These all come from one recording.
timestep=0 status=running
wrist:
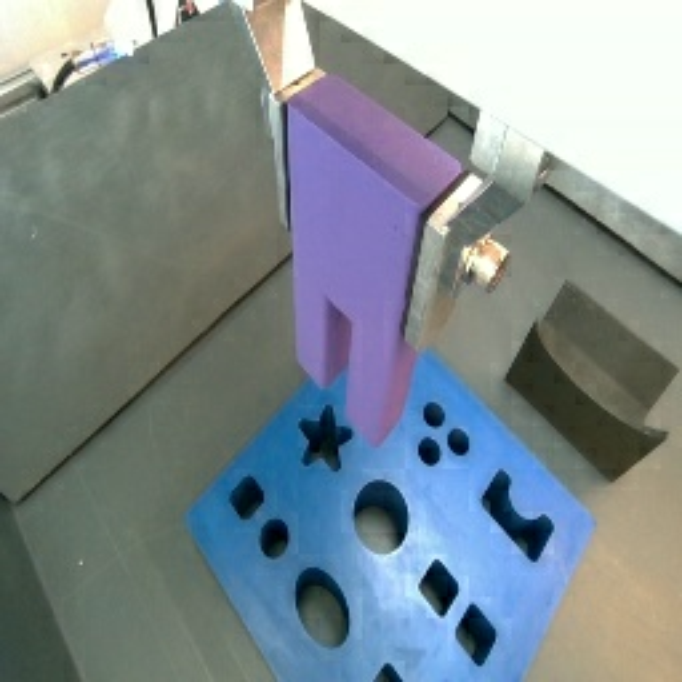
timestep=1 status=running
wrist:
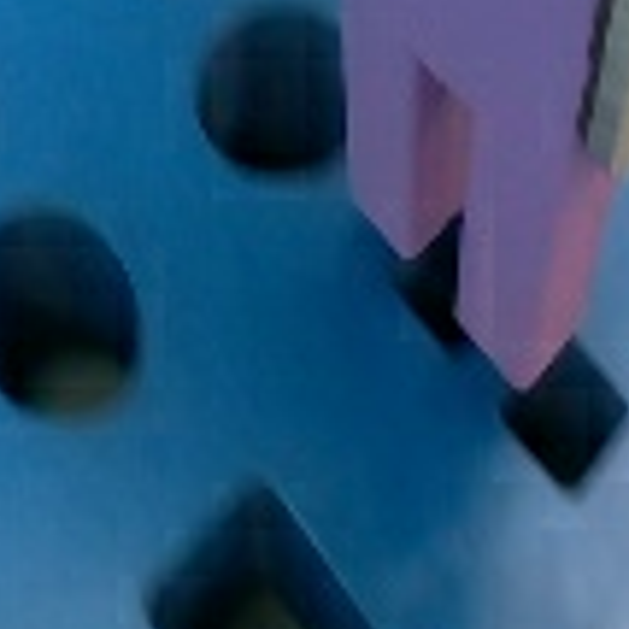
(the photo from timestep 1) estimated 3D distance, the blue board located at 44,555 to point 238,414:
0.041 m
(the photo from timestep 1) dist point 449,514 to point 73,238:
0.098 m
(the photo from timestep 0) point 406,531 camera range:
0.330 m
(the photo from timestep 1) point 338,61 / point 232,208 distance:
0.051 m
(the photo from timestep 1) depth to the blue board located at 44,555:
0.184 m
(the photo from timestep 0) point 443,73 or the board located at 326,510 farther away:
The board located at 326,510
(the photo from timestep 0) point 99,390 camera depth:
0.398 m
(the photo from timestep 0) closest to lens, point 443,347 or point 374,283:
Point 374,283
